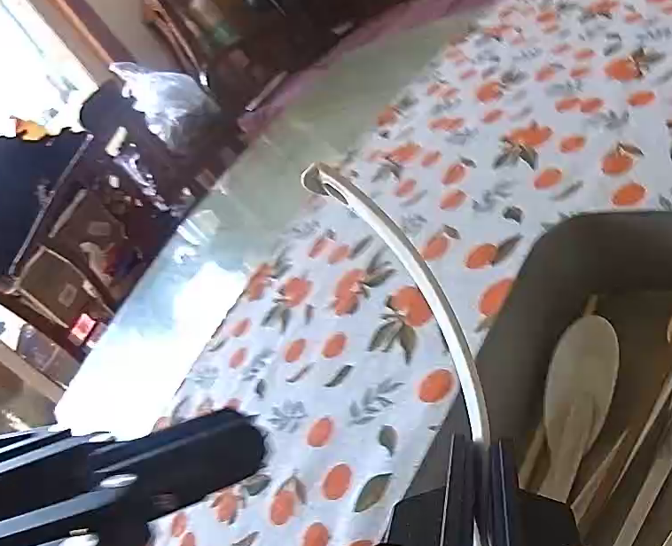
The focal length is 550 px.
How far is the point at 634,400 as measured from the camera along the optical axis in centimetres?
20.0

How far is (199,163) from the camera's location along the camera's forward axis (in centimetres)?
177.6

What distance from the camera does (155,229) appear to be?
4.236 ft

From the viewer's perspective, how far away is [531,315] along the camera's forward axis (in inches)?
8.87

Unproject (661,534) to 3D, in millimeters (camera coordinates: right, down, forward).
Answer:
(115, 96, 156)

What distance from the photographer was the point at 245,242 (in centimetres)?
61.5

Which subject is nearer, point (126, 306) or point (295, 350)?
point (295, 350)

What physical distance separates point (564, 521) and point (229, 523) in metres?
0.288

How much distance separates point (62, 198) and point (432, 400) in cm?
113.5

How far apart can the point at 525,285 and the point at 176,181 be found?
1536mm

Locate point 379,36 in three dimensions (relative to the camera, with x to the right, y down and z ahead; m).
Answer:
(0.092, -0.662, 1.435)

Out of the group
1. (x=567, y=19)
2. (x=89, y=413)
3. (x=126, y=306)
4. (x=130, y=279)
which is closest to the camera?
(x=567, y=19)

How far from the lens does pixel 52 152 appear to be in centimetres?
160.7

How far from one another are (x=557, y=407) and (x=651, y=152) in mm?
190

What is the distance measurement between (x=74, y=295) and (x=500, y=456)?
5.489ft

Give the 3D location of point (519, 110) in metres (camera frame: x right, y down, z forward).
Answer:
(0.150, -0.142, 0.434)

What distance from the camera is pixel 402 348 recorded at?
1.060ft

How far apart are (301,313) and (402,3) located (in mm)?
1543

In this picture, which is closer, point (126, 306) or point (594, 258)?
point (594, 258)

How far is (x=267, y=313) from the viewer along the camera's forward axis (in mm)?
468

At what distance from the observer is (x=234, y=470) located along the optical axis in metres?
0.156

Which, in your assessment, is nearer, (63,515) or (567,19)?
(63,515)

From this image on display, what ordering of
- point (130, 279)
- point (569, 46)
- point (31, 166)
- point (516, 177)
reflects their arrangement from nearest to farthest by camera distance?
point (516, 177), point (569, 46), point (130, 279), point (31, 166)
